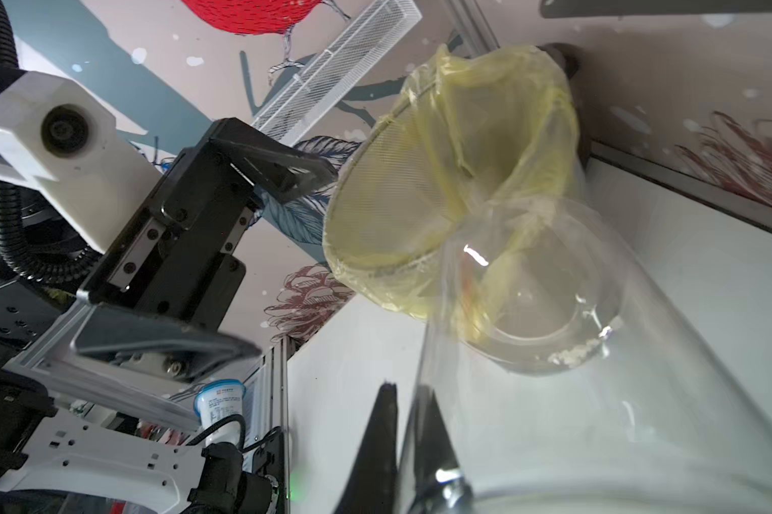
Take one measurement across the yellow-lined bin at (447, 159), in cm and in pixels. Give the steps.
Real size ≈ 24.0 cm
Edges: (331, 266), (564, 74)
Size in pixels = √((564 − 331)² + (266 − 74)²) = 302 px
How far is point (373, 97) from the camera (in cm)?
66.7
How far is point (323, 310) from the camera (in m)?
0.831
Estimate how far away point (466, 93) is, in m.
0.381
